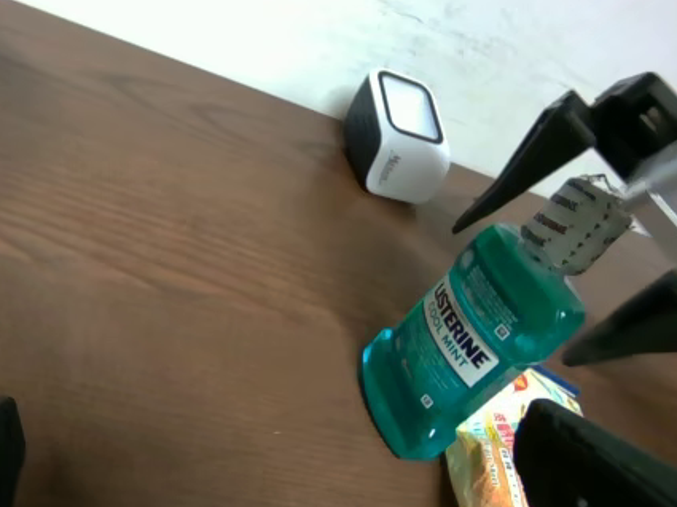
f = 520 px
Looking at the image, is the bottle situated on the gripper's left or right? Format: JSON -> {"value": "right"}
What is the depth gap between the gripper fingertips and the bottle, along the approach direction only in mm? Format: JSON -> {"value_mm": 133}
